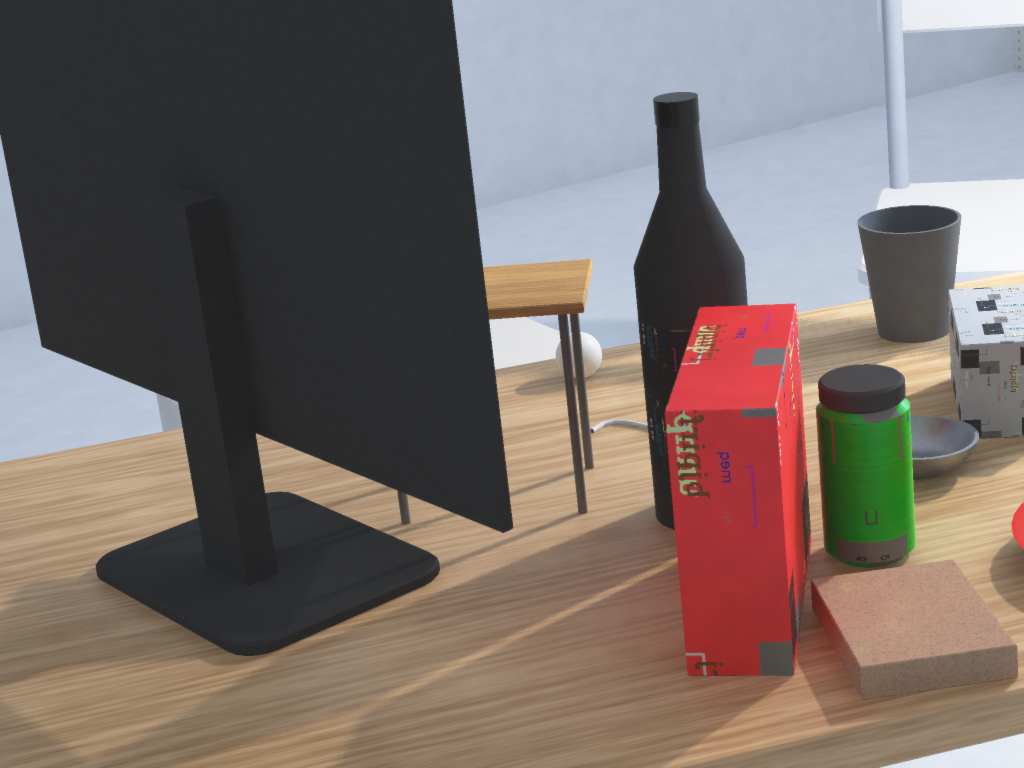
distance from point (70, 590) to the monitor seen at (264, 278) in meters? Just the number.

0.30

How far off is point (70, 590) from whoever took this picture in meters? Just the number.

1.45

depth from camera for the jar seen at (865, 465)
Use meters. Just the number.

1.32

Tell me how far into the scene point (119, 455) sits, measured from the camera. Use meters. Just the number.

1.69

